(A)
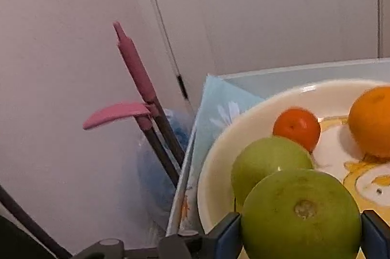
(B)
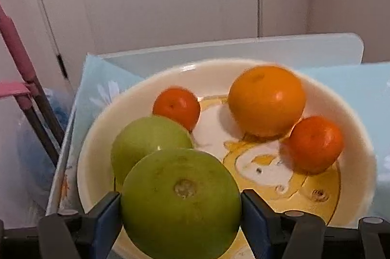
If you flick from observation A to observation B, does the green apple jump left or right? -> left
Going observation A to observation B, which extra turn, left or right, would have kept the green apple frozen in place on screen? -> left
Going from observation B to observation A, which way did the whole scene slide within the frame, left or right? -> right
